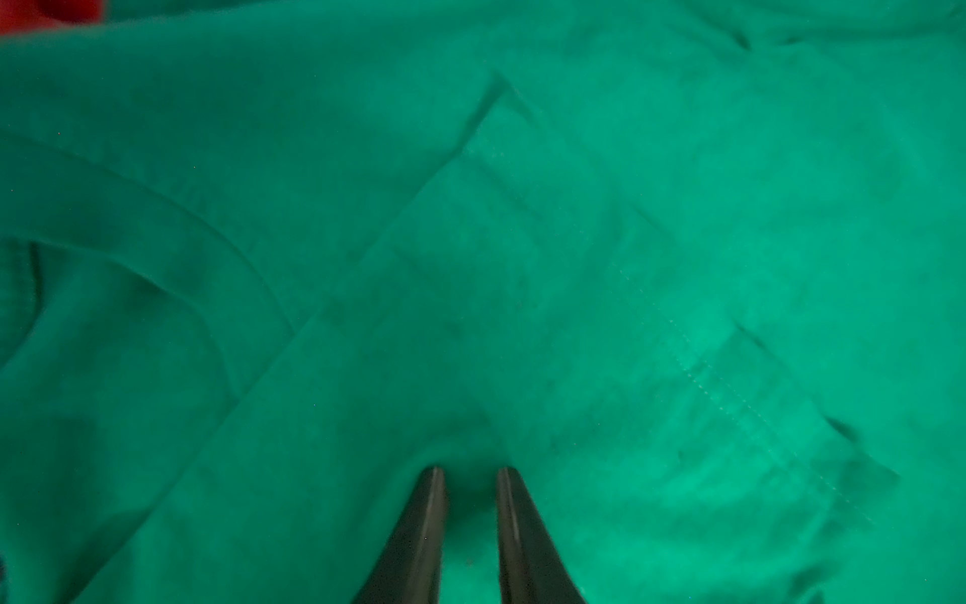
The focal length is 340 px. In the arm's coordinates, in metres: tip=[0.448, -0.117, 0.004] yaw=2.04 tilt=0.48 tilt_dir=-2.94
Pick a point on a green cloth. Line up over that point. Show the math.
Green cloth: at (581, 242)
Where the gripper would land: (474, 486)
Gap right in the picture ≈ 0.033 m
Gap up in the picture ≈ 0.064 m
Picture right, in the arm's axes = (cos(yaw), sin(yaw)) = (cos(2.04), sin(2.04)) = (-0.452, 0.892)
Picture up, in the arm's axes = (-sin(yaw), cos(yaw)) = (-0.892, -0.452)
Move = gap right * picture right + gap up * picture up = 0.033 * (-0.452, 0.892) + 0.064 * (-0.892, -0.452) = (-0.072, 0.001) m
Target = tip + move = (0.448, -0.117) + (-0.072, 0.001) = (0.376, -0.116) m
Length of the move = sqrt((-0.072)^2 + 0.001^2) = 0.072 m
Lined up to begin with (within 0.02 m)? 0.072 >= 0.02, so no
